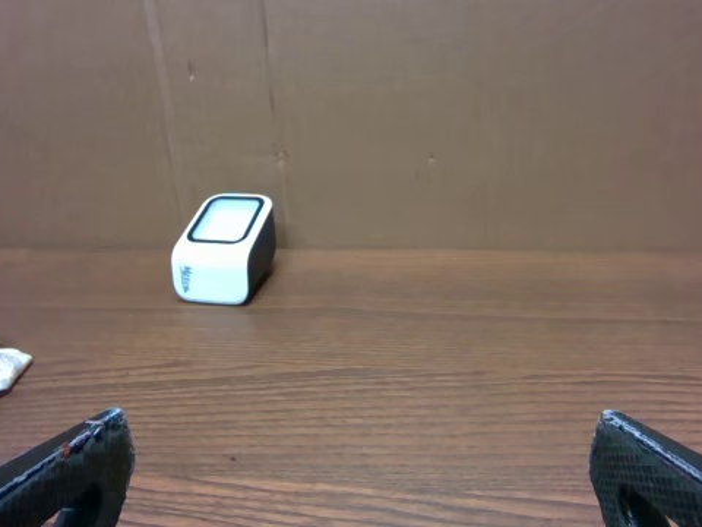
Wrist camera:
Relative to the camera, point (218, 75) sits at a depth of 571 millimeters.
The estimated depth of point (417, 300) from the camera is 504 millimeters.
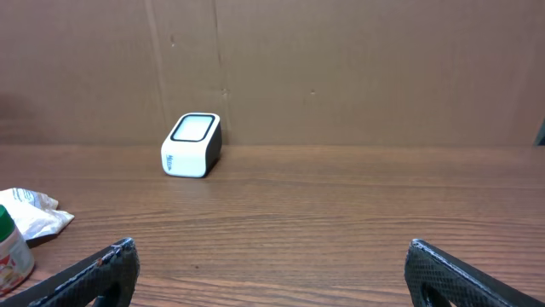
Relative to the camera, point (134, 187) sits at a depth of 492 millimeters.
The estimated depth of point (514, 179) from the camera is 468 millimeters.
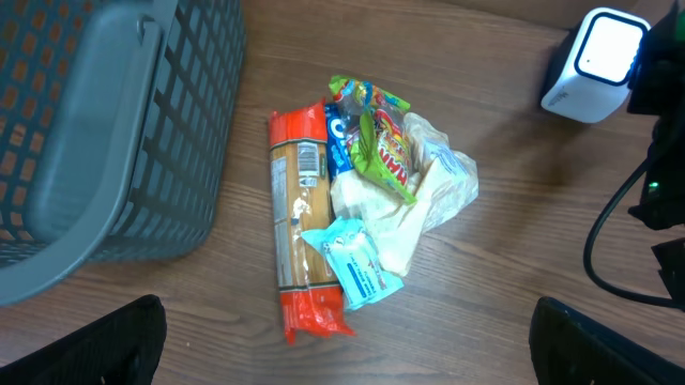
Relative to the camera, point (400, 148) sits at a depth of 413 millimeters.
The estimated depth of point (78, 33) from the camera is 511 millimeters.
